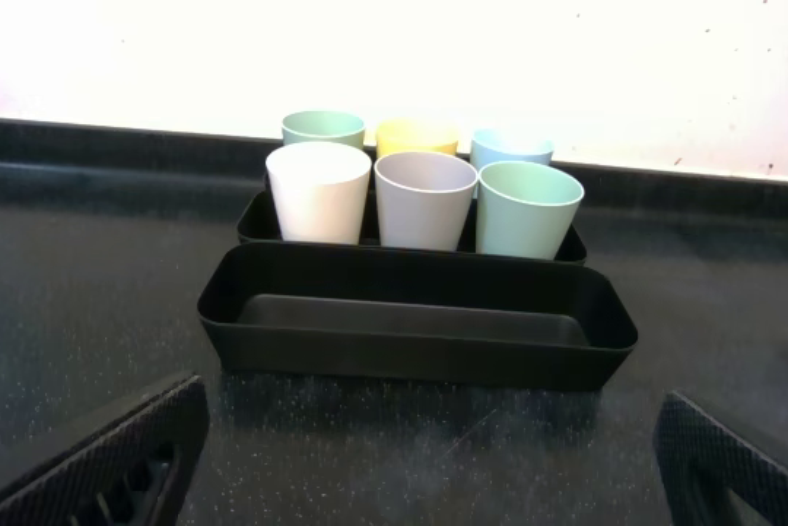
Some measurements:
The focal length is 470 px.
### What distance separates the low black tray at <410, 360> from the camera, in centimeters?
About 27.4 cm.

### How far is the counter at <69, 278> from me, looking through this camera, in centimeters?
35.1 cm.

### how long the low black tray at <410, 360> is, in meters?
That's around 0.260 m.

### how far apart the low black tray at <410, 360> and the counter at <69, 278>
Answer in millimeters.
That's roughly 270 mm.

